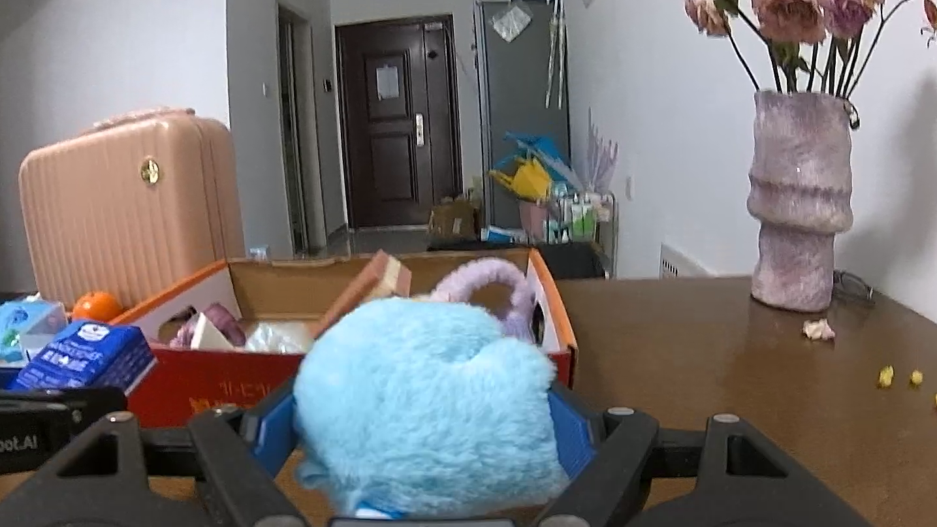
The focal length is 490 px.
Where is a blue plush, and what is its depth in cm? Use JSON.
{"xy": [420, 411], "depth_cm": 11.7}
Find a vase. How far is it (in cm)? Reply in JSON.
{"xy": [801, 134], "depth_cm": 37.1}
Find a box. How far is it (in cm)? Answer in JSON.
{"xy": [188, 382], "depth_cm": 27.8}
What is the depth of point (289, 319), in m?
0.504
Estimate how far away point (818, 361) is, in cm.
31.6
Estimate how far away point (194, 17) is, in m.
2.391
